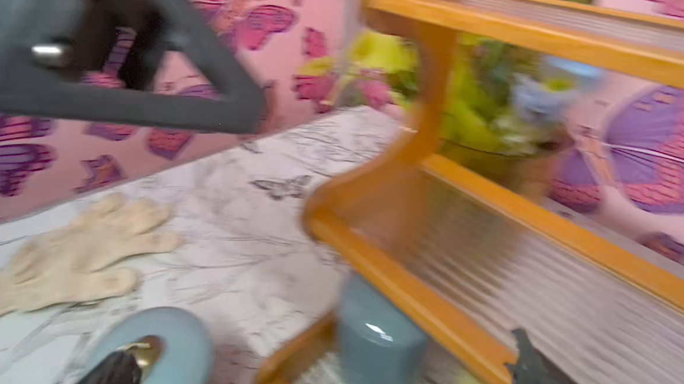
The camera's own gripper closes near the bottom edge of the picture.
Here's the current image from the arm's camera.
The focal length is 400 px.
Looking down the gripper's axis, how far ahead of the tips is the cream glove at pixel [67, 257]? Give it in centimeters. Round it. about 27 cm
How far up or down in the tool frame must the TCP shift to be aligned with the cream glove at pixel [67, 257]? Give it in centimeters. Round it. down: 20 cm
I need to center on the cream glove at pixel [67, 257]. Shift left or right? left
